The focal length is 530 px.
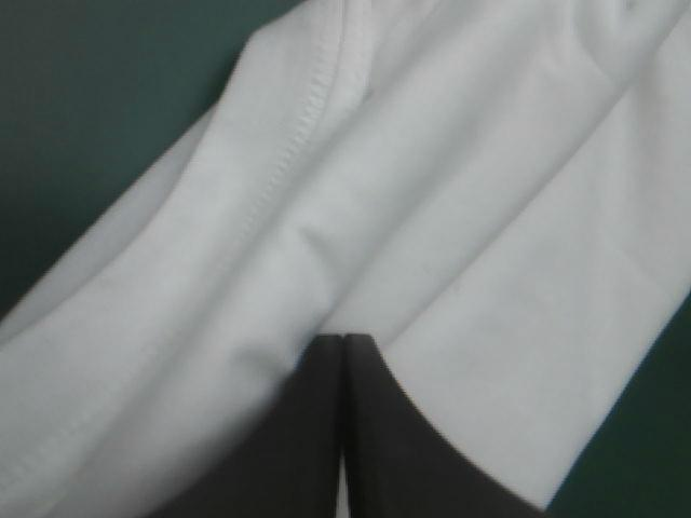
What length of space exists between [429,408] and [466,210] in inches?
2.08

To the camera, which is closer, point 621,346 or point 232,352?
point 232,352

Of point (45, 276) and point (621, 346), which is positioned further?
point (621, 346)

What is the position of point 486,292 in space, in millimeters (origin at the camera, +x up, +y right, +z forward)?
(-17, 40, 149)

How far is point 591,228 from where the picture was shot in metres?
0.165

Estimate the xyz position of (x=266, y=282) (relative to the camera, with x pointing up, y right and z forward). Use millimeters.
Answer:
(-11, -16, 113)

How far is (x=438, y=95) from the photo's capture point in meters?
0.132

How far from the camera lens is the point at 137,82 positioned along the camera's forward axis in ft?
0.379

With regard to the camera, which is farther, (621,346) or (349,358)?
(621,346)

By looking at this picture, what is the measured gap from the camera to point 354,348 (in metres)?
0.107

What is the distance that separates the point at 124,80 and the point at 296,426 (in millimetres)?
81

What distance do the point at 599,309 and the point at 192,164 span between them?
0.423ft

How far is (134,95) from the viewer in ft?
0.378

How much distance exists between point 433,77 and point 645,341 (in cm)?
11.3

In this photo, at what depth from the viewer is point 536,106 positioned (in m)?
0.150

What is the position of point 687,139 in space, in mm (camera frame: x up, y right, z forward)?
(30, 113, 177)

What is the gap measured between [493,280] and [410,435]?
0.082 m

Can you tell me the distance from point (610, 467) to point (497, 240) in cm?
8.8

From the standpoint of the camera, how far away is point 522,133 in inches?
5.79

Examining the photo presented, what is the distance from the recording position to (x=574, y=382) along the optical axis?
16.1 cm

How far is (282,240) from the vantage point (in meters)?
0.116
